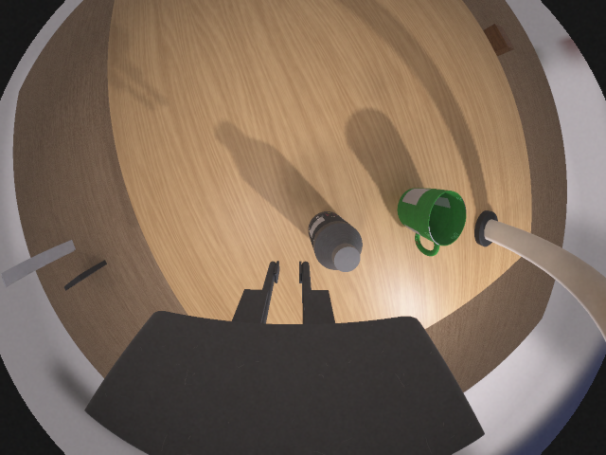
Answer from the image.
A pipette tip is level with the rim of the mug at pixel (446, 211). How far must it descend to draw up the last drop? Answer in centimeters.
9.2 cm
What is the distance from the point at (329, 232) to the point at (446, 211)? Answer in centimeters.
23.3 cm
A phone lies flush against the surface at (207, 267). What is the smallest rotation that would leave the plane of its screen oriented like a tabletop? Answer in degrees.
0 degrees
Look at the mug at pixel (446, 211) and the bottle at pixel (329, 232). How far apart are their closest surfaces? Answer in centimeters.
10.1 cm
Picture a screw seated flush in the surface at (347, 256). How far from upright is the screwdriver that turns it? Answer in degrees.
0 degrees
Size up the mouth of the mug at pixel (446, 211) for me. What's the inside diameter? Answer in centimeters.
8.2 cm
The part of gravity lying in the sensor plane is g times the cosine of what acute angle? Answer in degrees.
76 degrees
